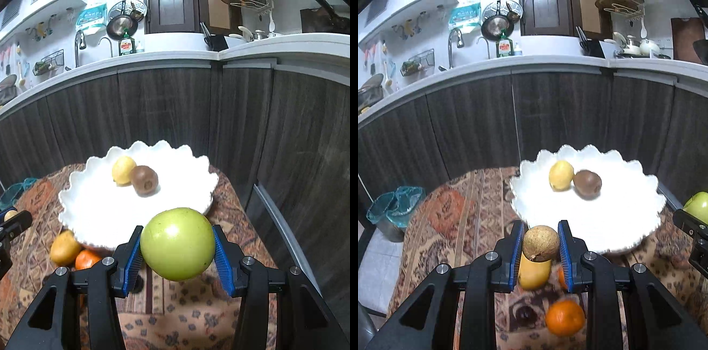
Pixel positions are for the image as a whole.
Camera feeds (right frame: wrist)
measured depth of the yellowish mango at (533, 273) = 18.4 cm
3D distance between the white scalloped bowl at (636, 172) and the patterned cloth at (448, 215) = 41.7 cm
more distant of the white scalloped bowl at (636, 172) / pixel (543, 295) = the white scalloped bowl at (636, 172)
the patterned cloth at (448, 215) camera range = 31.5 cm
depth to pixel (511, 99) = 64.6 cm
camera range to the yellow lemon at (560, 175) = 33.2 cm
